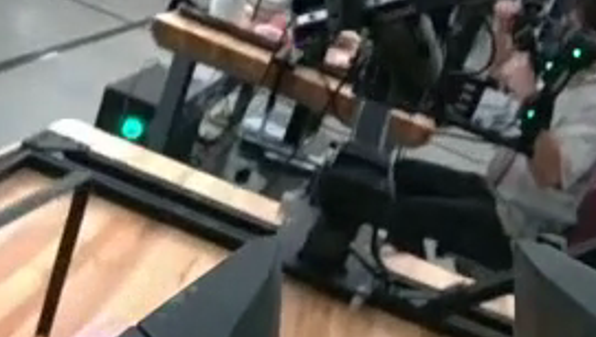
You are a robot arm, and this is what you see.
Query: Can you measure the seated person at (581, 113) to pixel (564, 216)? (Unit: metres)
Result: 0.326 metres
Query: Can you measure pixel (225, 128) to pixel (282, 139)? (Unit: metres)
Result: 0.359 metres
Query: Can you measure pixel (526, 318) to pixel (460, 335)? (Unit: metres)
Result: 0.785 metres
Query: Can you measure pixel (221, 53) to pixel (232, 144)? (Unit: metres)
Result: 1.050 metres
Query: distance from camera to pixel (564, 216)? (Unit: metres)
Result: 2.148 metres
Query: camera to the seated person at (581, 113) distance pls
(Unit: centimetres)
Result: 215.9 centimetres
